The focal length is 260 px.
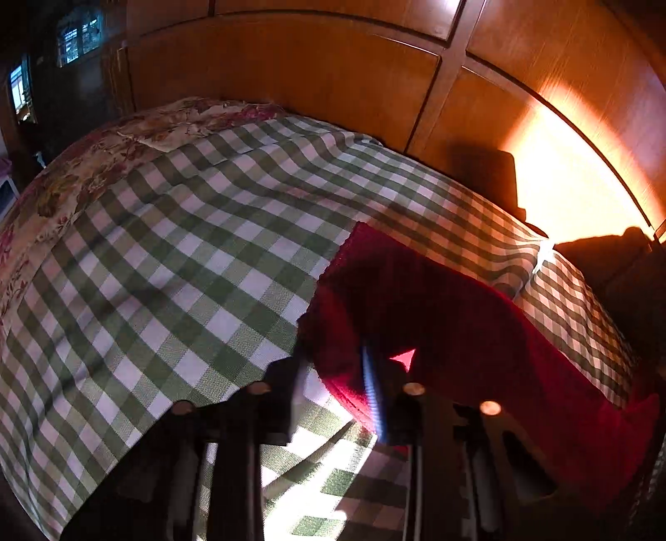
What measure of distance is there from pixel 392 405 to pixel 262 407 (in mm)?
41

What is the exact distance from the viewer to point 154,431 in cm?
5.1

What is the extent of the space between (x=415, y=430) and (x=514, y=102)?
1.125ft

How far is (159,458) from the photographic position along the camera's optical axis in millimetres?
42

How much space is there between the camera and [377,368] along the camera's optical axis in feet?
0.31

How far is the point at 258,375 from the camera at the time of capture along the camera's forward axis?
0.11m

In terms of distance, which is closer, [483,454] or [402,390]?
[483,454]

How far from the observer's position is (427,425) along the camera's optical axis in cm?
5.9

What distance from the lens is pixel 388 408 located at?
7.1 centimetres

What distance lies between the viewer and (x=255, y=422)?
63 millimetres

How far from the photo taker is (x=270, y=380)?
0.282 feet

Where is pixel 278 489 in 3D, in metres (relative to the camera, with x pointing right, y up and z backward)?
(-0.022, -0.095, -0.082)

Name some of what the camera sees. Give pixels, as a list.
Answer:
- green checked sheet (187, 271)
- red garment (458, 333)

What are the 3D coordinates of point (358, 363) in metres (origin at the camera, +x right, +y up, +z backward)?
(0.013, -0.041, -0.112)

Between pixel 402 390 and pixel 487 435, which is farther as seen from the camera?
pixel 402 390

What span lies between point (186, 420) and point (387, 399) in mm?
65
